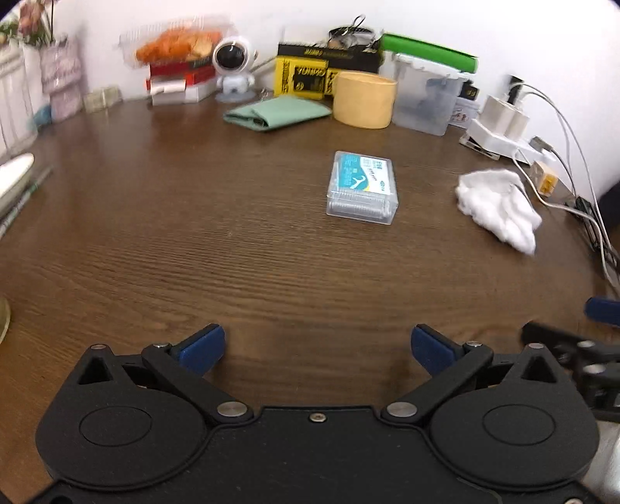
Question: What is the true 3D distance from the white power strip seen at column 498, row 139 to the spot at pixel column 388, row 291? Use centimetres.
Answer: 37.6 cm

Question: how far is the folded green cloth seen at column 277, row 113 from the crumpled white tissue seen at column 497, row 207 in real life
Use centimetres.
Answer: 30.8 cm

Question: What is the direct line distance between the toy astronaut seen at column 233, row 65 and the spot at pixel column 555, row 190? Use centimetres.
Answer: 61.8 cm

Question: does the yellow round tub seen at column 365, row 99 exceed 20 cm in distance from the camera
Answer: Yes

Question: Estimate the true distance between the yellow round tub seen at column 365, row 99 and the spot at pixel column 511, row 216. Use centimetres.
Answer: 26.5 cm

